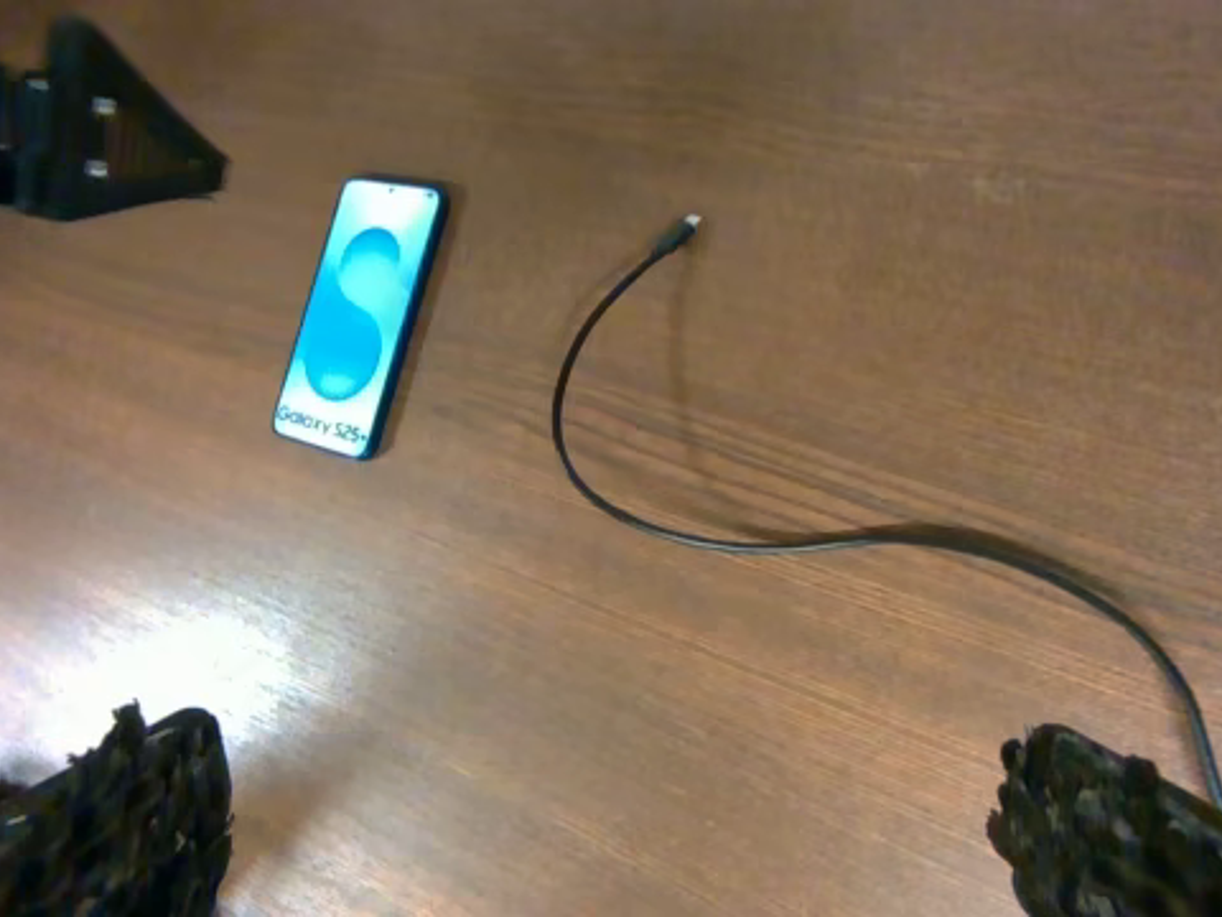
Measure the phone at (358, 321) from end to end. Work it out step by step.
Real span ~ 15.9 cm
Edges: (322, 446), (399, 179)
Span in the image = sqrt((399 - 322)**2 + (446 - 179)**2) = 278 px
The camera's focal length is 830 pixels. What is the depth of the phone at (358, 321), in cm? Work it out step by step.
Depth = focal length * real span / span in the image = 830 * 15.9 / 278 = 47.5 cm
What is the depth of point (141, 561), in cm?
51.4
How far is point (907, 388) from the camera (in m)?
0.366
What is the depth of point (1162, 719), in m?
0.314
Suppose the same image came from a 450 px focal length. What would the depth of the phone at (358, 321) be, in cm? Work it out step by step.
Depth = focal length * real span / span in the image = 450 * 15.9 / 278 = 25.7 cm
